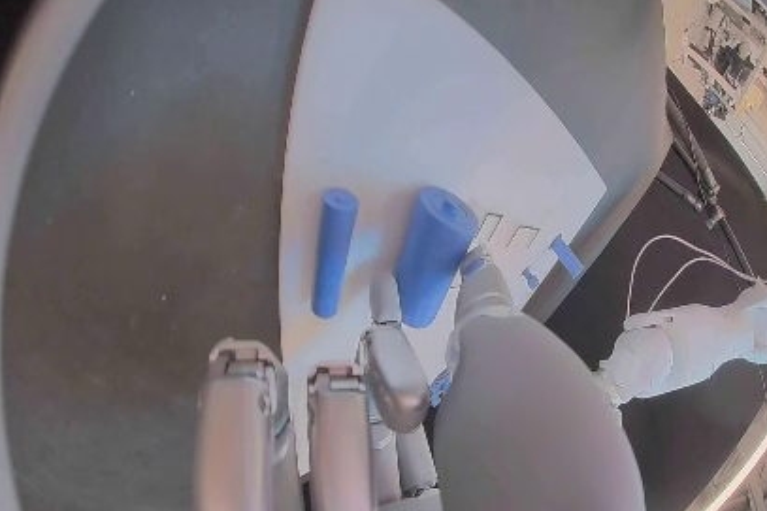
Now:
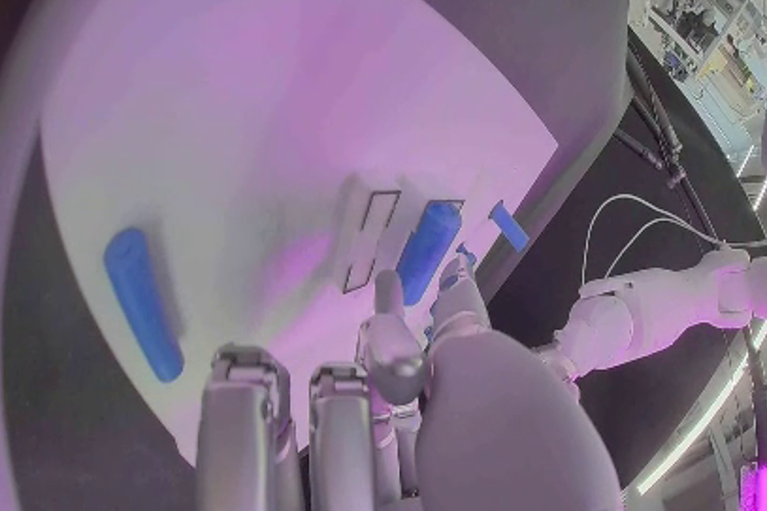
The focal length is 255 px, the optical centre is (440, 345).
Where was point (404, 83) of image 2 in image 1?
[511, 136]
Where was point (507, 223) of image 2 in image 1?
[564, 252]
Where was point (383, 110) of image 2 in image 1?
[497, 153]
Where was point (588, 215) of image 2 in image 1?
[634, 254]
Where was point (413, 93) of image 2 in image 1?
[515, 143]
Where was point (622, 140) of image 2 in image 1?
[664, 183]
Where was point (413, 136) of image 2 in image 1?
[510, 174]
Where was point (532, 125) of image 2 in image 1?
[587, 170]
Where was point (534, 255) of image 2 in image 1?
[580, 291]
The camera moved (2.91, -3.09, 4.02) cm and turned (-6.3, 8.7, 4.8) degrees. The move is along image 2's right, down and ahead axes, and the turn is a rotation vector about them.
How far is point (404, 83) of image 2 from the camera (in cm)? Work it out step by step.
Match in image 1: (511, 136)
Lens distortion: too large to triangulate
Depth ≈ 8.3 cm
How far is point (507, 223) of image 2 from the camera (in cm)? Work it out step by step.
Match in image 1: (564, 252)
Lens distortion: too large to triangulate
Depth ≈ 23.2 cm
